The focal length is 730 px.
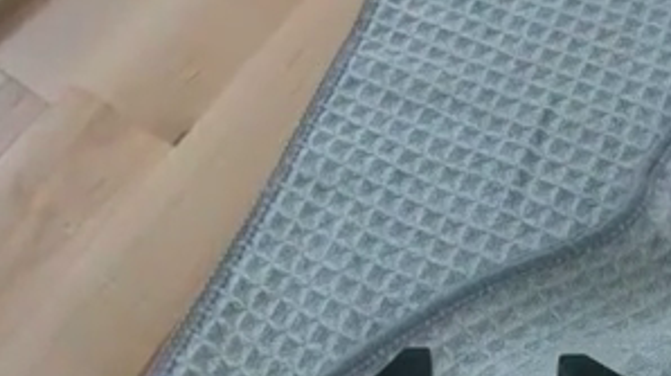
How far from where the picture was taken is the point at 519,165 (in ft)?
0.69

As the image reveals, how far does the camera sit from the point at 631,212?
198 mm

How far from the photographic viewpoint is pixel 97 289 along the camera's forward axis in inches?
8.39

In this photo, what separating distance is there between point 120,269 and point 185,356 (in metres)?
0.03

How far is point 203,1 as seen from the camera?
254 millimetres

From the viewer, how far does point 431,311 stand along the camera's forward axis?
0.640ft

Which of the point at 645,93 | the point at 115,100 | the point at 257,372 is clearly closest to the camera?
the point at 257,372

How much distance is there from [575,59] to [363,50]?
0.218ft

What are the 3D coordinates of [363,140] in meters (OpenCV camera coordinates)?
(0.009, -0.014, 0.222)

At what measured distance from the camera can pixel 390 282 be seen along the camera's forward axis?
201 mm

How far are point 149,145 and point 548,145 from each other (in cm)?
12.0

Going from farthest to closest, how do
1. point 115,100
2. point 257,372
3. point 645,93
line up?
point 115,100, point 645,93, point 257,372

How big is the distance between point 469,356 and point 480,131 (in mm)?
68

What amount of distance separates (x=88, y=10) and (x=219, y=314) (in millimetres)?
118

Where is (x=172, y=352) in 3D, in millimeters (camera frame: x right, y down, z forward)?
(-44, 45, 201)

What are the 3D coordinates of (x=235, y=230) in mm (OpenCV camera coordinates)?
(-28, 13, 215)

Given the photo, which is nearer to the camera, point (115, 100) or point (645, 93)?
point (645, 93)

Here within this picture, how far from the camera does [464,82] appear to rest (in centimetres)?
22.6

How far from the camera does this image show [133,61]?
0.25 metres

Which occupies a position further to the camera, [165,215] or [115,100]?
[115,100]

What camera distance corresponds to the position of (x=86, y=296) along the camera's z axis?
21.3cm

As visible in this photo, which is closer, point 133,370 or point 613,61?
point 133,370

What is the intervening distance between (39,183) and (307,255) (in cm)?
8.6
